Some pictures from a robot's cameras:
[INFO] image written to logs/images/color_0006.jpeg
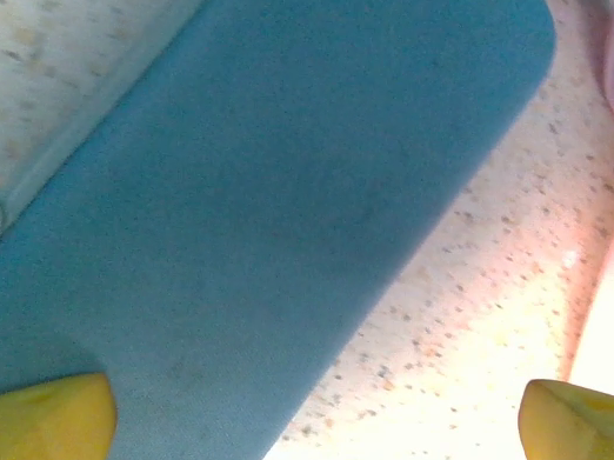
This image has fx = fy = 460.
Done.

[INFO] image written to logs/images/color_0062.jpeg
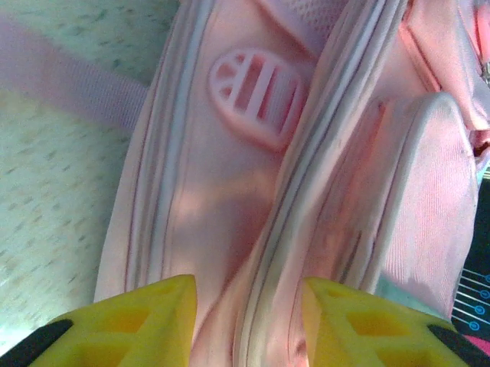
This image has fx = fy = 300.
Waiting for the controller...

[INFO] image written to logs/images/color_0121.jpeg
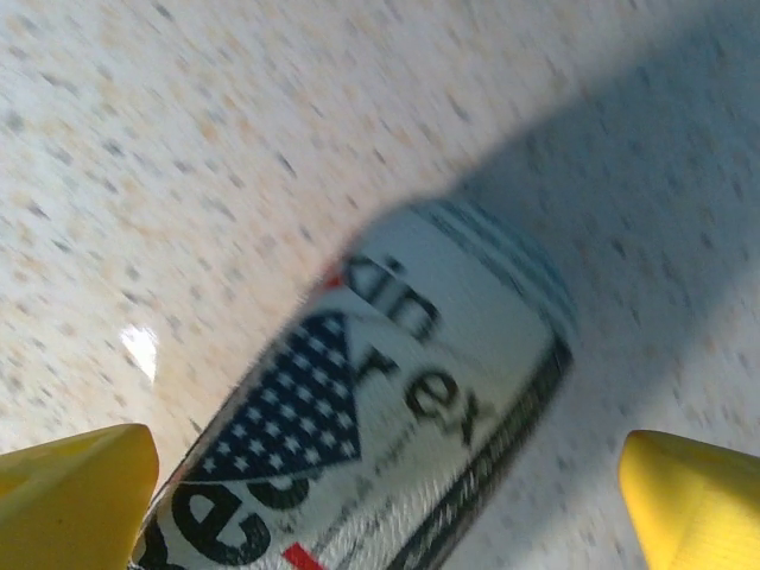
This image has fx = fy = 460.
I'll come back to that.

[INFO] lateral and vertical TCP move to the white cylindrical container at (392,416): right by 0.0 inches / up by 0.5 inches
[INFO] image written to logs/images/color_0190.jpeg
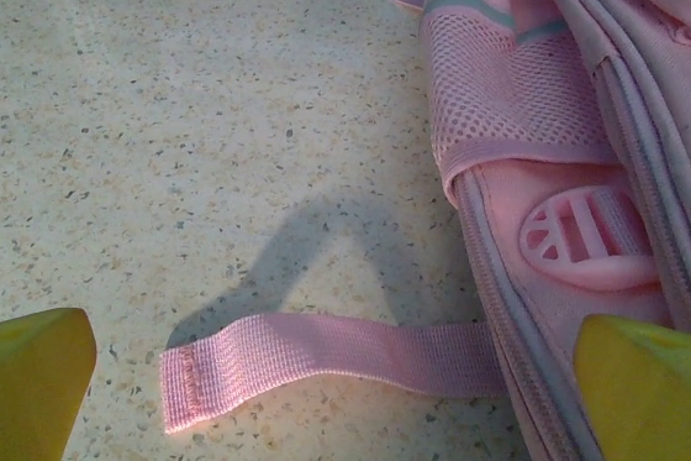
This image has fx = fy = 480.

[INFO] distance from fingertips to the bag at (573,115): 5.1 inches
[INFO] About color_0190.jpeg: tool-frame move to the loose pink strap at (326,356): left by 0.1 inches / down by 2.3 inches / forward by 1.8 inches
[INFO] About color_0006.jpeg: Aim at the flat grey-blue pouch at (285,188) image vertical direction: up
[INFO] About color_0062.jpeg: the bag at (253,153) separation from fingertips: 2.5 inches
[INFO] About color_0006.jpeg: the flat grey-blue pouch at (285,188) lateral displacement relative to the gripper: left by 0.3 inches
